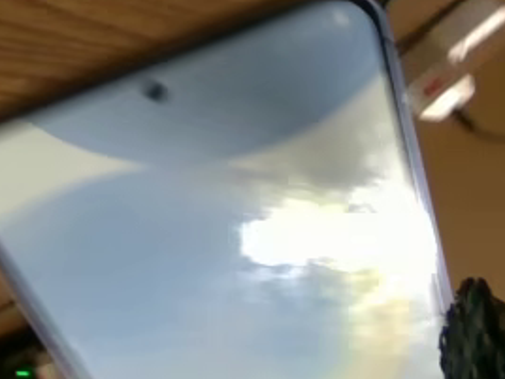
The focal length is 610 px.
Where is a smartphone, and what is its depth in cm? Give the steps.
Location: (223, 230)
Endpoints: (22, 304), (428, 205)
Size in the image = sqrt((428 - 22)**2 + (304 - 205)**2) = 418 px
Real size ~ 7.7 cm
Depth = focal length * real size / size in the image = 610 * 7.7 / 418 = 11.2 cm
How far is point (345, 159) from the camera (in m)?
0.105
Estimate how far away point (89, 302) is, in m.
0.113
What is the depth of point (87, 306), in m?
0.114
